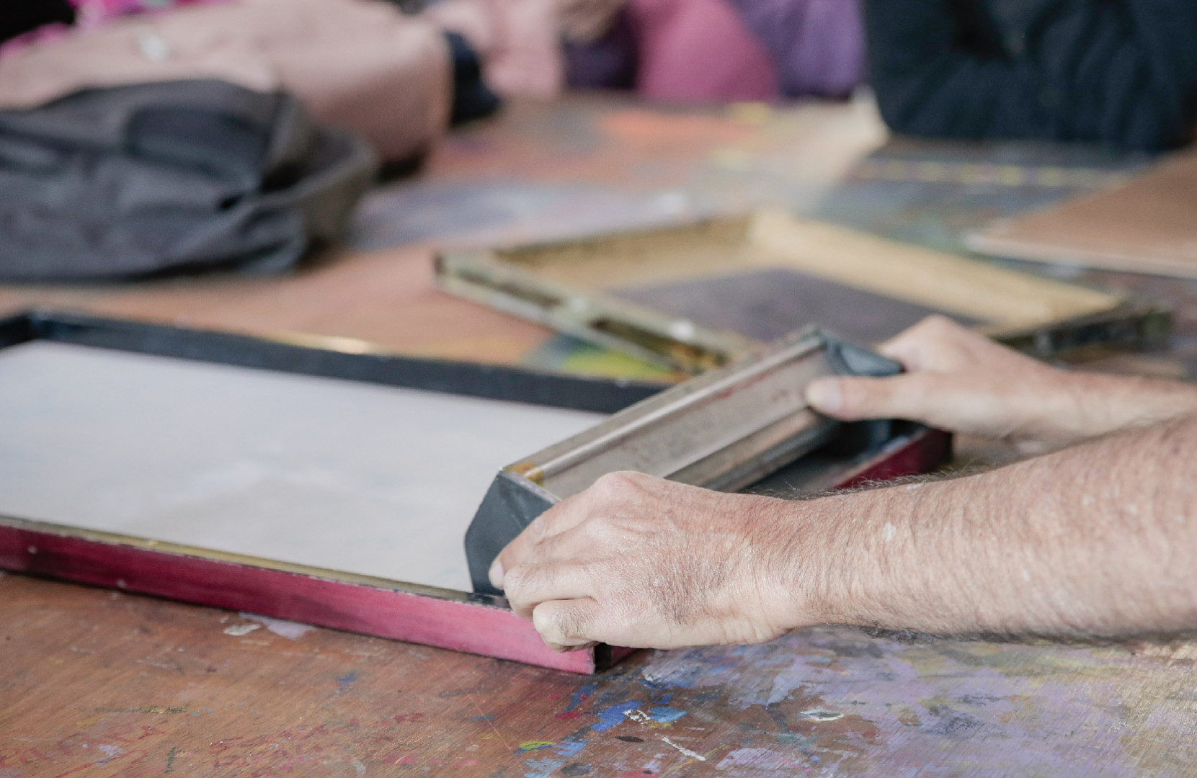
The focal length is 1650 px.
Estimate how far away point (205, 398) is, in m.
0.874
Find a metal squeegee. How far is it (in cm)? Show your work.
Location: (681, 438)
Edges: (465, 535), (896, 363)
Size in the image = sqrt((896 - 465)^2 + (535 - 363)^2) = 464 px
Physical size ≈ 19.6 cm
Depth = focal length * physical size / size in the image = 1650 * 19.6 / 464 = 69.7 cm
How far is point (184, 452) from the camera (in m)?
0.804
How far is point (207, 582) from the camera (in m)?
0.673
